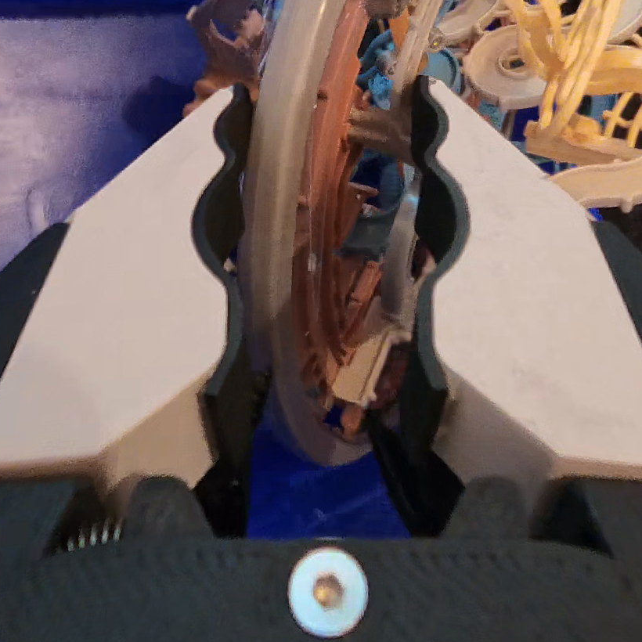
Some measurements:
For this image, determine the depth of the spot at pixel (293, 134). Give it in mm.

122 mm

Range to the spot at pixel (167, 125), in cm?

25.0 cm

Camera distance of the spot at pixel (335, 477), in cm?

23.4 cm

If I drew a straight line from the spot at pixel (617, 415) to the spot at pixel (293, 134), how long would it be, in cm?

7.8 cm

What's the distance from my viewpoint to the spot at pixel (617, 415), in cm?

7.1 cm

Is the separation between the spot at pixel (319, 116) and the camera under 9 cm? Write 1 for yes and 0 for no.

0

